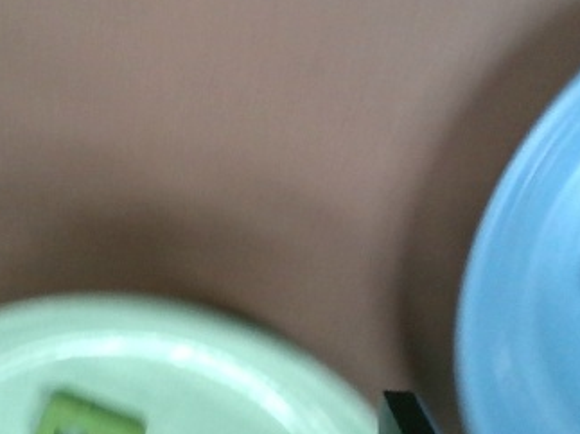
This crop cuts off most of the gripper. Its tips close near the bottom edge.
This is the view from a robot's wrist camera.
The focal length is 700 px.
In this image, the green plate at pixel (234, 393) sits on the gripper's right.
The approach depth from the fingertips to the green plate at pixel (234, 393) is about 0.048m.
